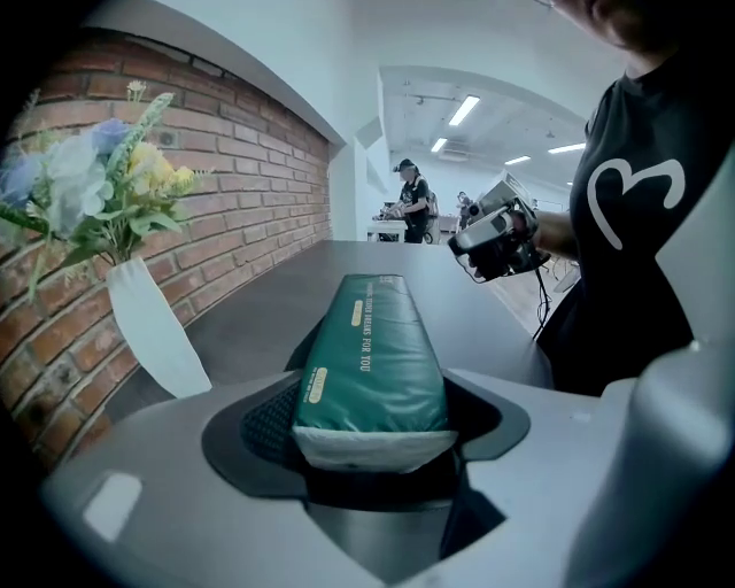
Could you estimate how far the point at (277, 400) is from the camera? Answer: Approximately 0.062 m.
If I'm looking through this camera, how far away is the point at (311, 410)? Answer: Somewhere near 0.062 m.
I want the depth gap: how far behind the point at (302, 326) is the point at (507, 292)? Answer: Close to 1.820 m.
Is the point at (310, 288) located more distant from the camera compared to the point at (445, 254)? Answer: No.
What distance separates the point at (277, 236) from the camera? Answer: Depth: 0.635 m.
